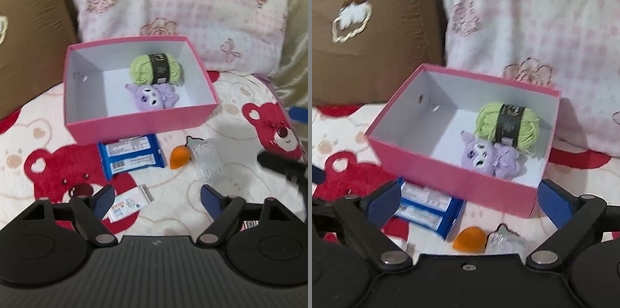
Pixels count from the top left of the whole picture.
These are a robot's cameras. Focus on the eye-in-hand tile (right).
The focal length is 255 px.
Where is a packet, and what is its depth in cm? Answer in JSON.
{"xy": [429, 211], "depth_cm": 39.8}
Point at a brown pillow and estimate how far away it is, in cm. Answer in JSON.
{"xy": [350, 43], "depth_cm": 53.6}
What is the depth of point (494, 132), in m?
0.452
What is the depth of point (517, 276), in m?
0.050
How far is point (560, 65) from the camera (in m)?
0.435
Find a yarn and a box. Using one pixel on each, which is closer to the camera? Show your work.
Yarn: pixel (487, 122), depth ≈ 45.6 cm
Box: pixel (436, 166), depth ≈ 36.3 cm
Compare the depths: 36.3 < 45.6
Closer to the camera: box
